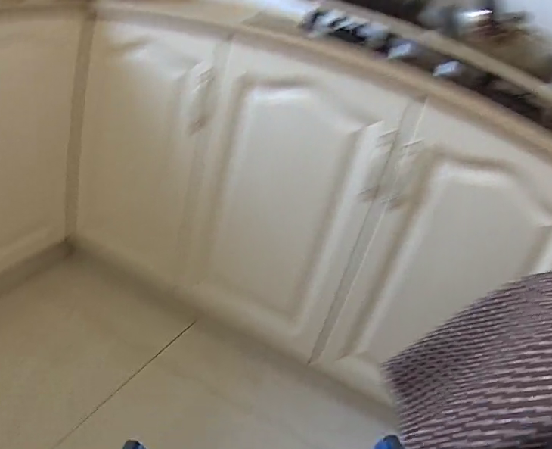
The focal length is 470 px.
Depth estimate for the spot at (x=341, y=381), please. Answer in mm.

Approx. 1082 millimeters

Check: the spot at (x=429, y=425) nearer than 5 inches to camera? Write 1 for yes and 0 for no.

0

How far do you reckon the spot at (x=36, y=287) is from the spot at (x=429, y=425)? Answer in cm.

Approx. 120.7 centimeters

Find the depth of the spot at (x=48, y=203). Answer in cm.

Approx. 119.5 centimeters

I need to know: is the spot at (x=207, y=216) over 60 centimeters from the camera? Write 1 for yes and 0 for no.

1

